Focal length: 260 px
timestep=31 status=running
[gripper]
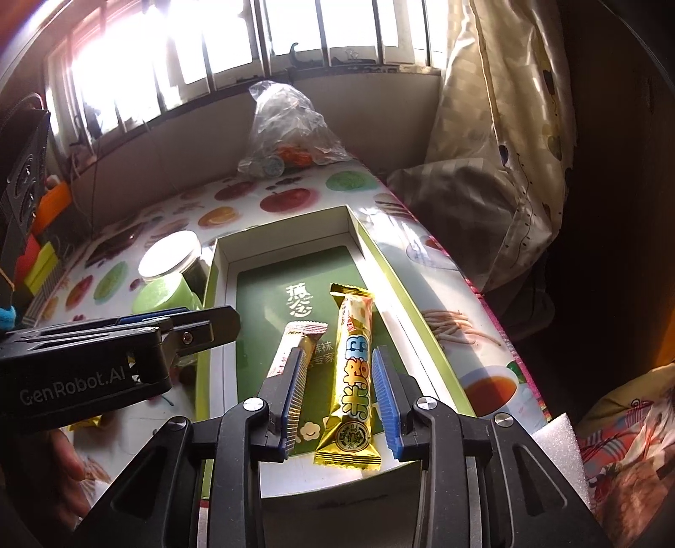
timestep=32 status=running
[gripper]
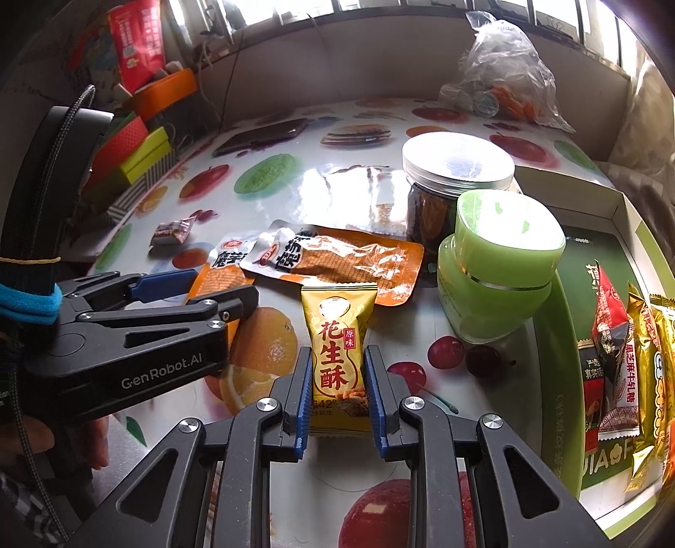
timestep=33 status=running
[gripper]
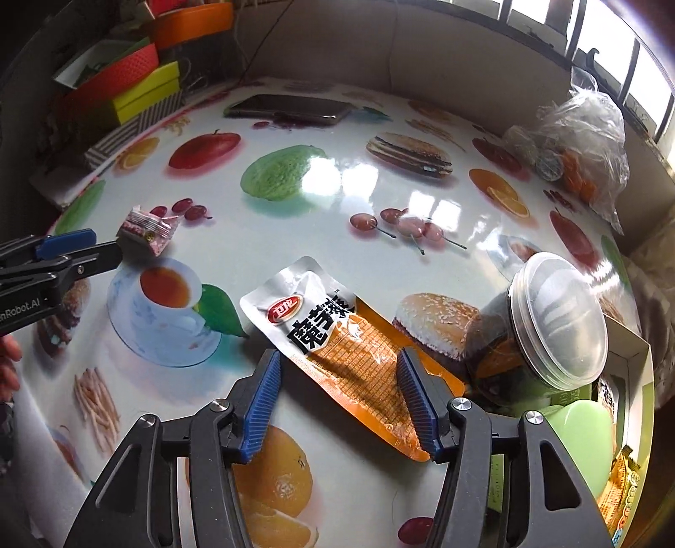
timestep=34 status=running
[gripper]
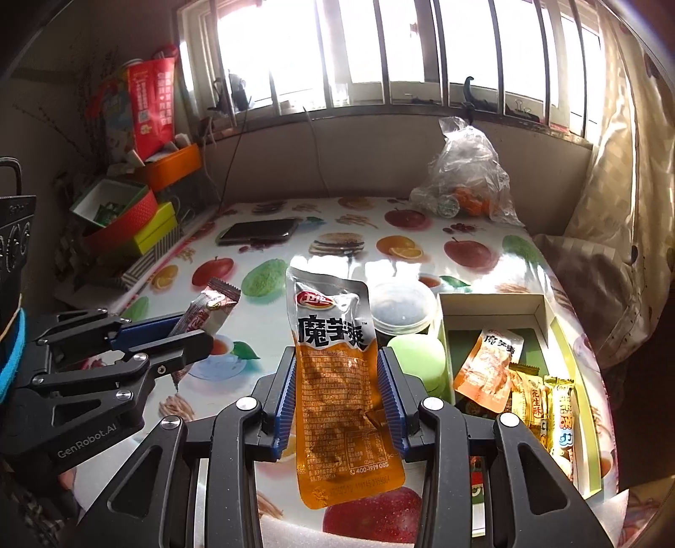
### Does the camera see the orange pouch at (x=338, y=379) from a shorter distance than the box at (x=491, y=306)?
yes

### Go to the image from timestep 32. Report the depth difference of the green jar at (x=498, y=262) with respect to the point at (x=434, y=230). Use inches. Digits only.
-2.9

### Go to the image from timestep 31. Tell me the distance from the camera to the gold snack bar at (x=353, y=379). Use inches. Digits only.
5.6

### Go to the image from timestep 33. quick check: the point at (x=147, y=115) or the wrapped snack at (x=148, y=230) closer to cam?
wrapped snack at (x=148, y=230)

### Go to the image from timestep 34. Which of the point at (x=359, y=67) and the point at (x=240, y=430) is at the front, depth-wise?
point at (x=240, y=430)

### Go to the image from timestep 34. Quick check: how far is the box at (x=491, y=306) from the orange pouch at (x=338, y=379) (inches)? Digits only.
9.4

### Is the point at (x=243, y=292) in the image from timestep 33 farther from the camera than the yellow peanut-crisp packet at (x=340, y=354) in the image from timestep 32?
yes

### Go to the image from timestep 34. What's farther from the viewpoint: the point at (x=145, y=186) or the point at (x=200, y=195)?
point at (x=200, y=195)

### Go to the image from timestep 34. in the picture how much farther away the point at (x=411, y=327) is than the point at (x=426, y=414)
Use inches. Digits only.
5.6

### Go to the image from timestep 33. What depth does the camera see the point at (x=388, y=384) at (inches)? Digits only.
4.6

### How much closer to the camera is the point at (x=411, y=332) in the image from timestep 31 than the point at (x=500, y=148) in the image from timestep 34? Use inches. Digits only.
11.4

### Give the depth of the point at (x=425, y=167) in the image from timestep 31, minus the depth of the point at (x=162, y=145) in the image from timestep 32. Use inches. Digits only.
5.4

